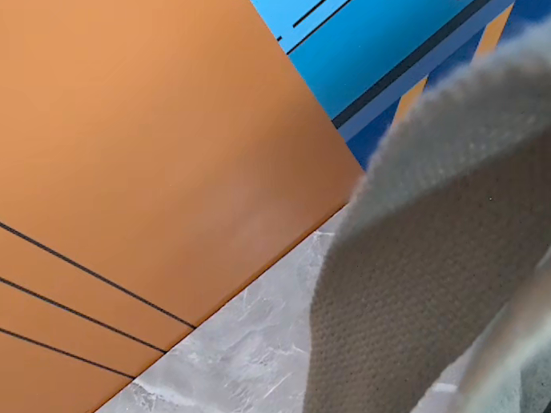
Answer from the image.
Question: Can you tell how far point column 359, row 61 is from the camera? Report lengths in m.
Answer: 0.402 m.

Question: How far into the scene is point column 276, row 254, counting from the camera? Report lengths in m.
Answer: 0.485 m.

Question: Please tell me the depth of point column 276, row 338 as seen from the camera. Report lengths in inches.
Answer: 17.8 in.

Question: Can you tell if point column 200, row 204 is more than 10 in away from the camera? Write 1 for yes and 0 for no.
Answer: 1

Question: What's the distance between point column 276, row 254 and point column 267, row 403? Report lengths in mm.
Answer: 123 mm.

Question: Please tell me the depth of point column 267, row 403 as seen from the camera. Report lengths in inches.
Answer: 16.8 in.

